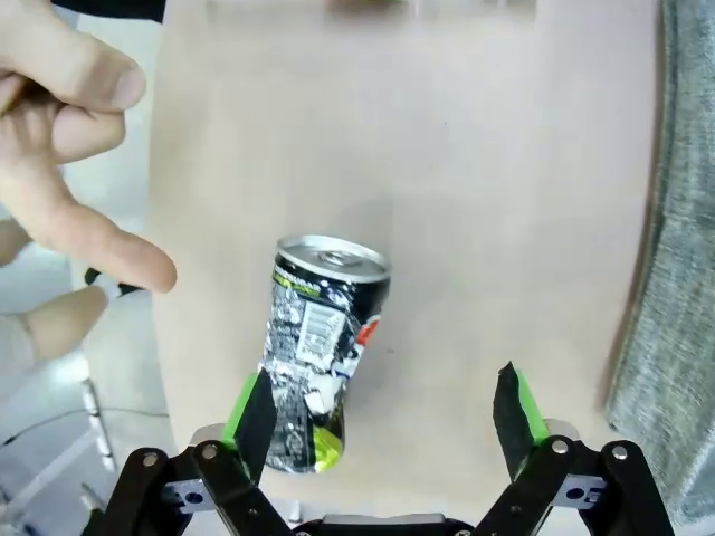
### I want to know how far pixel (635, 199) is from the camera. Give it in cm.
17 cm

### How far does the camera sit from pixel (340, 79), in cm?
18 cm

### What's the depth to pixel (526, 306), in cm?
19 cm

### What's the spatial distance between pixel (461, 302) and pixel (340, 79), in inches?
5 in

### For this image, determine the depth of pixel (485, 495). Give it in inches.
9 in

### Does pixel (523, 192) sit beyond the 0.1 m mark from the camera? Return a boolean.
True

